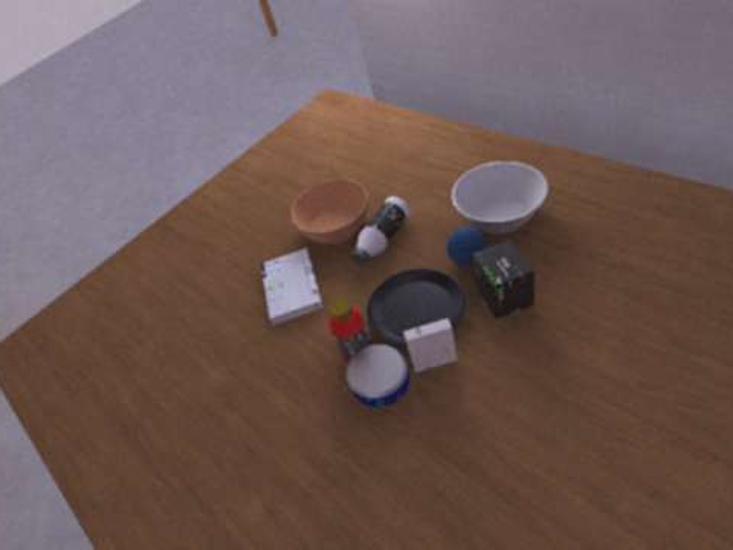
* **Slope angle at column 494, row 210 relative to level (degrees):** 0
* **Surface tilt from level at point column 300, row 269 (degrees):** 0
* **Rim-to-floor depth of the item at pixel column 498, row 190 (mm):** 53
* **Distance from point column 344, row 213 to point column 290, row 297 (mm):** 220
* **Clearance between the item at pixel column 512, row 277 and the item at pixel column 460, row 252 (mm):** 26
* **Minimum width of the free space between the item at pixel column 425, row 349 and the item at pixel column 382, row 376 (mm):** 8
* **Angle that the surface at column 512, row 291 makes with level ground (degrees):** 90
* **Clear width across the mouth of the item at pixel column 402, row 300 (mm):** 147
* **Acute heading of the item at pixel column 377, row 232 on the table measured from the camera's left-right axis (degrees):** 58
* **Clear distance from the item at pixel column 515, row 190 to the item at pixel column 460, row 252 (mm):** 12
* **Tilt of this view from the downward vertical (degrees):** 44
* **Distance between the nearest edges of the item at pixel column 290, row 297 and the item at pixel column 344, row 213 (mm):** 19
